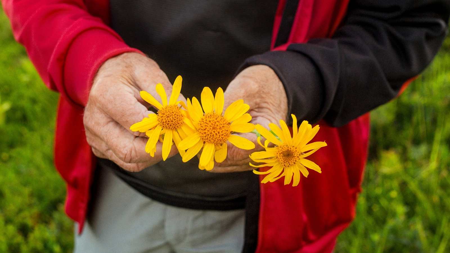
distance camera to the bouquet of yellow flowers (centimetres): 58.6
